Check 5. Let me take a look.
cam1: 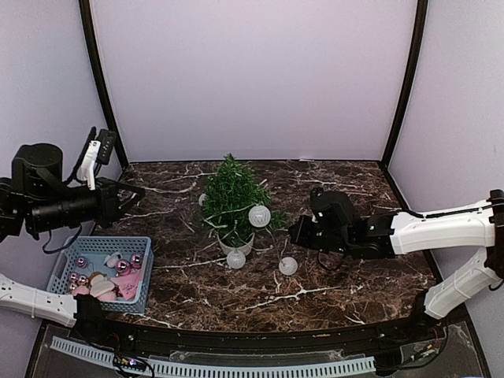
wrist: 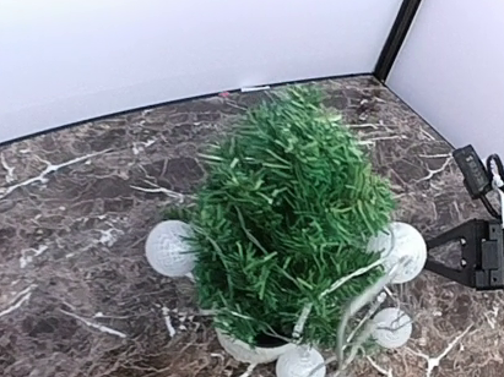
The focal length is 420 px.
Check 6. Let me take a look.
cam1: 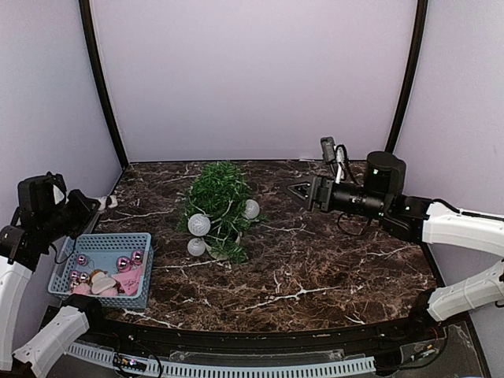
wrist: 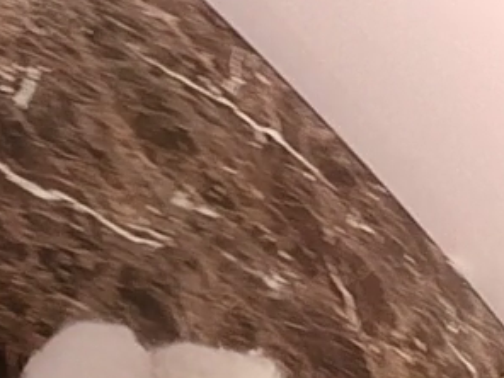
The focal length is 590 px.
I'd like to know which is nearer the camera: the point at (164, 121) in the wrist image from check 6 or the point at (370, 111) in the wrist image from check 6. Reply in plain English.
Looks like the point at (164, 121) in the wrist image from check 6.
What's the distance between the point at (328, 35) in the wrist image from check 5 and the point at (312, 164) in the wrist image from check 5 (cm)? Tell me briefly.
~69.9 centimetres
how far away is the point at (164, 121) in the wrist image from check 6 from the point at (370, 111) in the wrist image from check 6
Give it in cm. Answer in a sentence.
It comes to 31.1 centimetres.
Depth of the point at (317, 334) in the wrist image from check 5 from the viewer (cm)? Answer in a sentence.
That's 29.8 centimetres.
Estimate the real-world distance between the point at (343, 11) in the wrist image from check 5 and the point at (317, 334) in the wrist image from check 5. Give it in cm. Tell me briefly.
Around 74.4 centimetres.
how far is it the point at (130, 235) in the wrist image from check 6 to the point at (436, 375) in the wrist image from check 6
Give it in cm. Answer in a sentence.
It's about 45.4 centimetres.
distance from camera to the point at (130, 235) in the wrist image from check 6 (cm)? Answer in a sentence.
It's roughly 41.3 centimetres from the lens.
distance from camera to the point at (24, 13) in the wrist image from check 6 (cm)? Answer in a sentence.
I'd say 41.2 centimetres.
